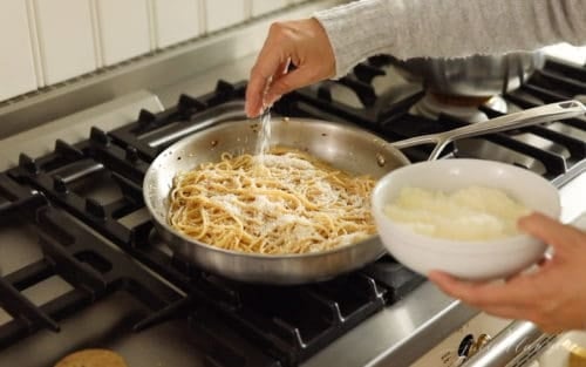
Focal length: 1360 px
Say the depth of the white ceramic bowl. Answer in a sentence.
The z-distance from the camera to the white ceramic bowl is 1.12 m.
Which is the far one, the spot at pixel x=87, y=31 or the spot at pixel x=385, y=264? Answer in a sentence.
From the camera's viewpoint, the farther of the spot at pixel x=87, y=31 and the spot at pixel x=385, y=264 is the spot at pixel x=87, y=31.
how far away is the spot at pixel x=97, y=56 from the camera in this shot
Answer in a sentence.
The spot at pixel x=97, y=56 has a depth from the camera of 1.58 m.
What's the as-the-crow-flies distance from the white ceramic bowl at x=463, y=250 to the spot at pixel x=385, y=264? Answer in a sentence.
A straight line from the white ceramic bowl at x=463, y=250 to the spot at pixel x=385, y=264 would be 0.21 m long.
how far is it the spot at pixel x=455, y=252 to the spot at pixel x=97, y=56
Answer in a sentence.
The spot at pixel x=455, y=252 and the spot at pixel x=97, y=56 sit about 0.62 m from each other.
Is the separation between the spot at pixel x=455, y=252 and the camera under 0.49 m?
No.
